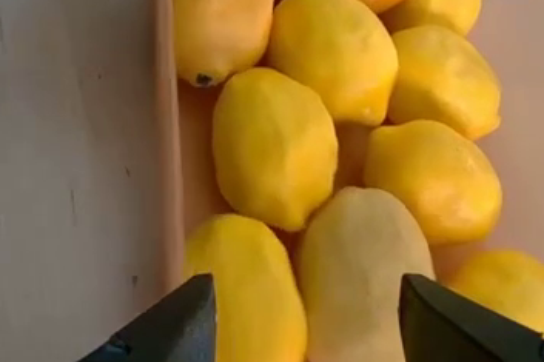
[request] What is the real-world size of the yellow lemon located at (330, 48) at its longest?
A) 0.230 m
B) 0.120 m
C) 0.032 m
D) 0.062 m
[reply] D
